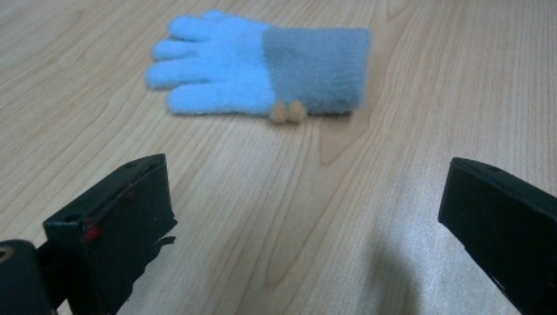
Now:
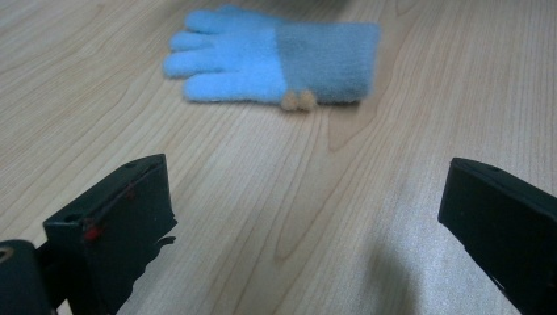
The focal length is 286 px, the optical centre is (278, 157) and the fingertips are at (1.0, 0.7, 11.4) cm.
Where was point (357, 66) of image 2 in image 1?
[348, 75]
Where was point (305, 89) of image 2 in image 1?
[294, 100]
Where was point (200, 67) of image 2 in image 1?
[184, 78]
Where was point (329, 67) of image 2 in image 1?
[318, 77]
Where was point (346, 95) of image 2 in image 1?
[337, 106]
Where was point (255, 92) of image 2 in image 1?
[242, 104]
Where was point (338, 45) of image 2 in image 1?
[328, 53]
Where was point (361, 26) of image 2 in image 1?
[352, 32]
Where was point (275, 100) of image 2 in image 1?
[263, 112]
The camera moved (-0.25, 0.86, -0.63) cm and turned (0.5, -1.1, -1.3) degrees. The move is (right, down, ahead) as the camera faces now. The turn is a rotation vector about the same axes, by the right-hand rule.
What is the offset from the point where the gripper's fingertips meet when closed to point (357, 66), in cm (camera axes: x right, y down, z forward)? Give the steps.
In image 1: (348, 75)
Lens distortion: small
Without the rotation = (348, 75) rotated by (-0.5, 1.1, 1.3) degrees = (355, 79)
Parallax in y = 79 - 66 = 13 px
Pixels from centre = 79 - 157 = -78 px
Depth = (focal length · move down - pixels from centre · move ahead) / parallax = (286 · 0.86 - (-78) · (-0.63)) / 13 = (245.96 - 49.14) / 13 = 196.82 / 13 = 15.1 cm
Right of the camera = (x - centre x) · depth / focal length = (357 - 278) · 15.1 / 286 = 4.2 cm
Down from the camera = (y - centre y) · depth / focal length = (66 - 157) · 15.1 / 286 = -4.8 cm
Offset = (right, down, depth) - fingertips = (4.2, -4.8, 15.1) - (1.0, 0.7, 11.4) = (3.2, -5.5, 3.7) cm
Between the fingers? no
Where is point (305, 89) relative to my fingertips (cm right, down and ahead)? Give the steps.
In image 1: (294, 100)
Lens distortion: small
Without the rotation = (294, 100) rotated by (-0.5, 1.1, 1.3) degrees = (301, 103)
Parallax in y = 103 - 89 = 14 px
Pixels from centre = 103 - 157 = -54 px
Depth = (focal length · move down - pixels from centre · move ahead) / parallax = (286 · 0.86 - (-54) · (-0.63)) / 14 = (245.96 - 34.02) / 14 = 211.94 / 14 = 15.1 cm
Right of the camera = (x - centre x) · depth / focal length = (305 - 278) · 15.1 / 286 = 1.4 cm
Down from the camera = (y - centre y) · depth / focal length = (89 - 157) · 15.1 / 286 = -3.6 cm
Offset = (right, down, depth) - fingertips = (1.4, -3.6, 15.1) - (1.0, 0.7, 11.4) = (0.4, -4.3, 3.7) cm
Between the fingers? no
